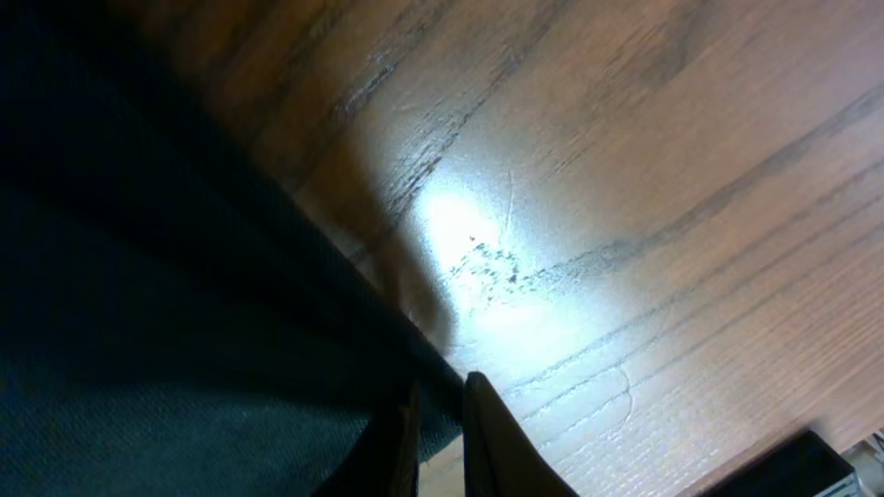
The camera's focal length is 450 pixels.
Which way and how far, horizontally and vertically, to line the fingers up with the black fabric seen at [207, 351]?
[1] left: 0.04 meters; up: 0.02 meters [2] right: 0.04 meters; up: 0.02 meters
[1] left: 0.04 meters; up: 0.02 meters
